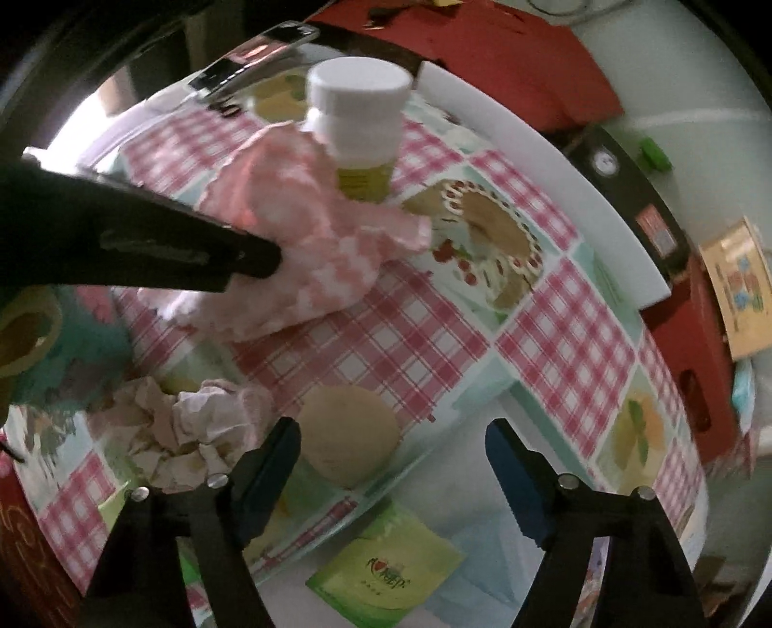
Please tell me whether the mint-rimmed white tray or the green packet is farther from the camera.
=> mint-rimmed white tray
Estimate the round tan sponge's real width, not how big it looks in the image. I need it in centimeters. Roughly is fine. Number only.
=> 5
